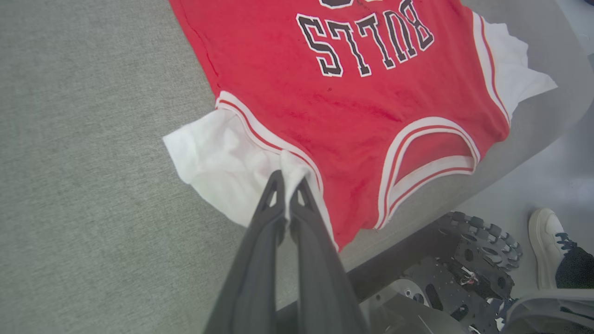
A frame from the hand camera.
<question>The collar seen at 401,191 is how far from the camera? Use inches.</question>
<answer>~8.7 in</answer>
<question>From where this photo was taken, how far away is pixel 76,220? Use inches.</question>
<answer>~5.9 in</answer>
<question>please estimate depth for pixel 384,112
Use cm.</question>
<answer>~22.0 cm</answer>
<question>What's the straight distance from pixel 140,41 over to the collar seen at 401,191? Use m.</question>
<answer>~0.267 m</answer>
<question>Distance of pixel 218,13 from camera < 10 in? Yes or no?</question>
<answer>yes</answer>
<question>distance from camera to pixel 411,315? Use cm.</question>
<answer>~34.6 cm</answer>
